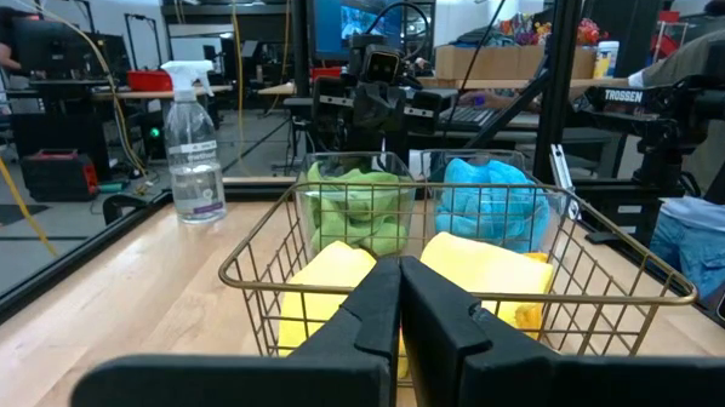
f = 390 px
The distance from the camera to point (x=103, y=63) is 3.9 m.
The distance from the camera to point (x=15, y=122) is 3.5 m.
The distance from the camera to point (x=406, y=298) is 0.1 m.
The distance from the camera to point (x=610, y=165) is 2.8 m.
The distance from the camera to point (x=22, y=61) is 3.5 m.
